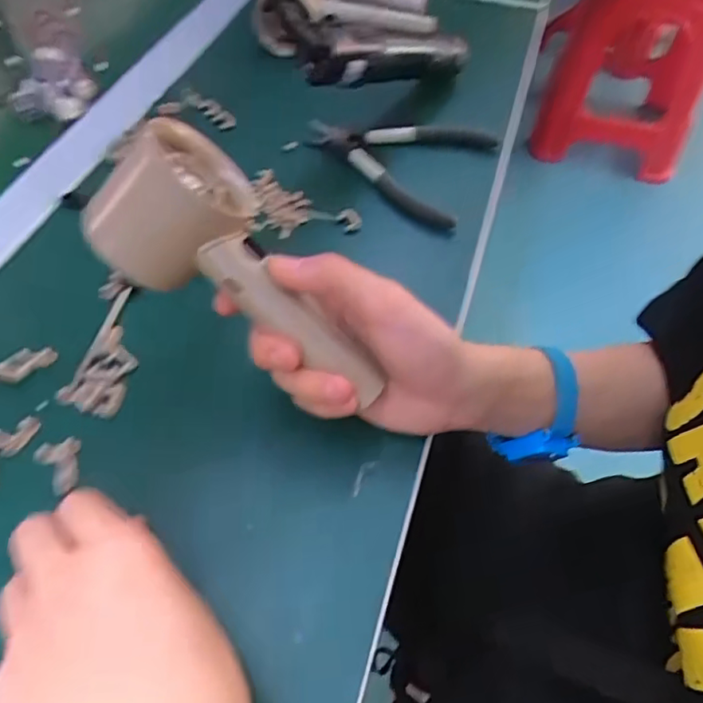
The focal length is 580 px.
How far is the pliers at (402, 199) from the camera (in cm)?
47.2
